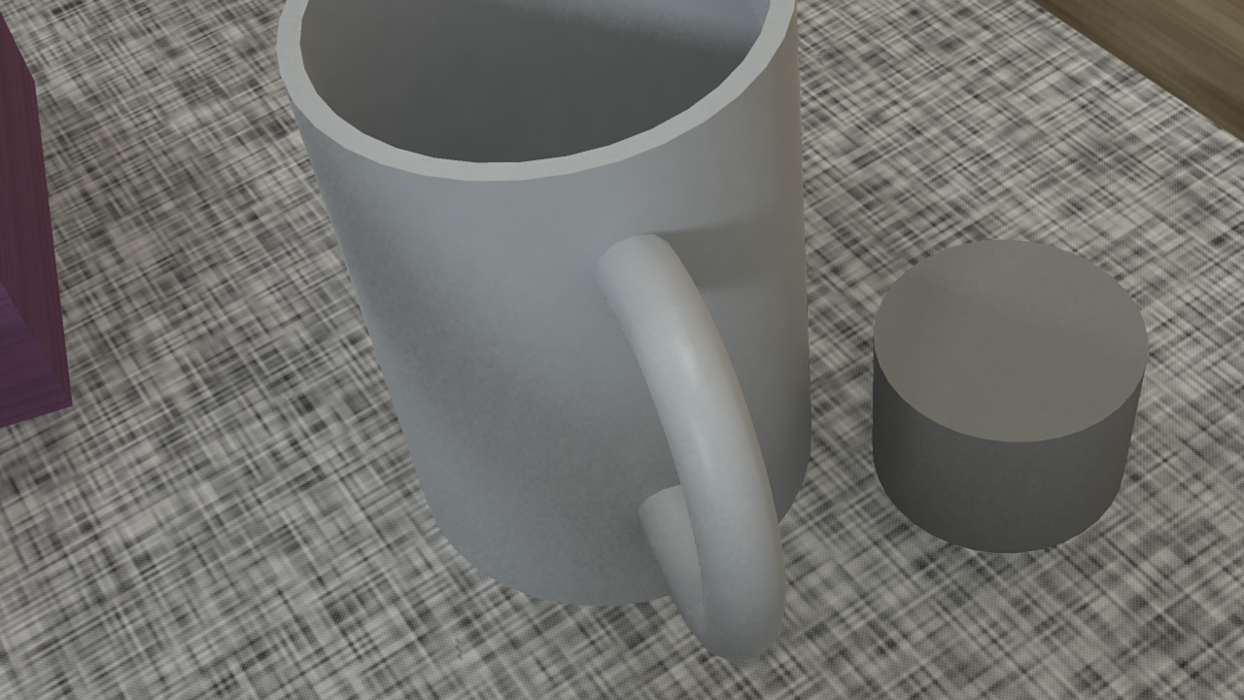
Which of the mug at column 547, row 265 and the cylinder at column 1005, row 394 is the camera farther from? Tell me briefly.
The cylinder, by depth.
How far away does the surface at column 708, row 494 sit from the point where this was shot? Roughly is fine. Tell me briefly.
Around 181 millimeters.
distance from camera to the surface at column 276, row 127? Roughly is fine. Tell me briefly.
Estimated at 335 millimeters.
I'm wondering how far the mug at column 547, row 265 is from the surface at column 548, row 153. Roughly is fine. Tell me briefly.
It's about 73 millimeters.
Check whether the distance from the camera to the surface at column 951, row 485 is below 200 millimeters.
No.
The surface at column 371, row 79 — depth? Roughly is fine. Tell me briefly.
Somewhere near 231 millimeters.
What depth does the camera see the surface at column 583, row 7 at? Roughly is fine. Tell me briefly.
It's 242 millimeters away.
How far back from the lens is the surface at column 849, row 503? Roughly is fine. Tell me briefly.
Looks like 259 millimeters.
